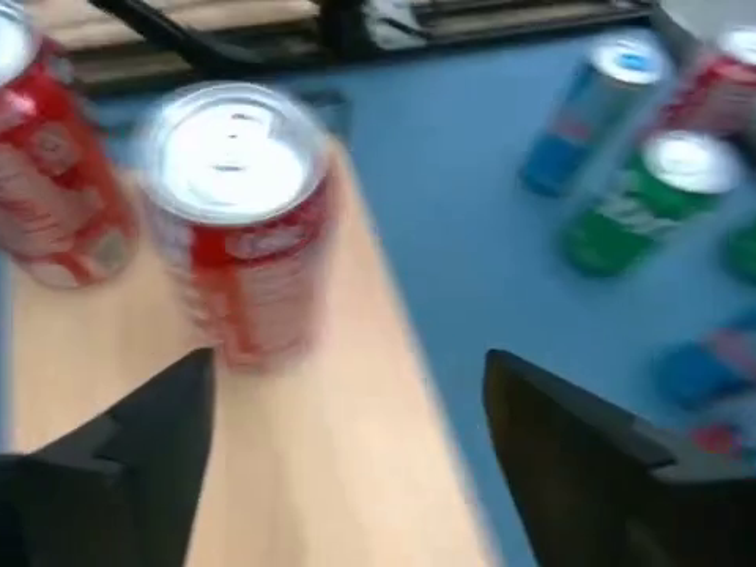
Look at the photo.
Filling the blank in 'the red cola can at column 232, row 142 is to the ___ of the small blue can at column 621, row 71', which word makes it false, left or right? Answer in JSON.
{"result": "right"}
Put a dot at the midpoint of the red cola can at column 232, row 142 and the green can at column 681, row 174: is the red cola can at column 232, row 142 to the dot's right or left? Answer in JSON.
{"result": "left"}
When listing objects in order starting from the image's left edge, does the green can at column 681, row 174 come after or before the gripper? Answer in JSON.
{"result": "after"}
